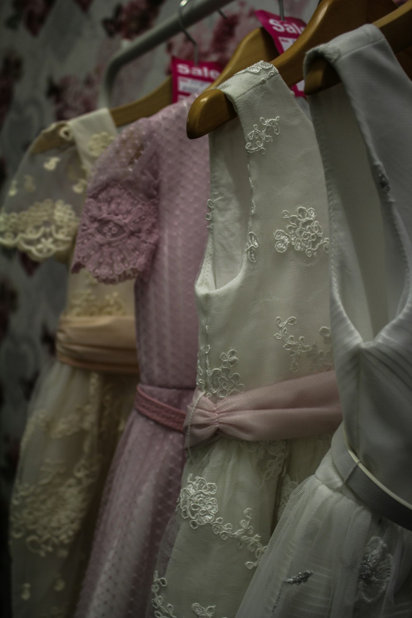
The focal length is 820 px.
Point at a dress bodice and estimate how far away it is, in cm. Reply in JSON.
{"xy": [262, 244], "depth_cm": 66.8}
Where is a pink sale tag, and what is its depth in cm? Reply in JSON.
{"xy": [283, 36], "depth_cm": 74.7}
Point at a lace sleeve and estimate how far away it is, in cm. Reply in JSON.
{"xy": [121, 209], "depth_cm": 80.2}
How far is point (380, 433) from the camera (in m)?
0.577
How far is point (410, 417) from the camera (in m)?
0.574
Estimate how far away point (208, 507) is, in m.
0.656
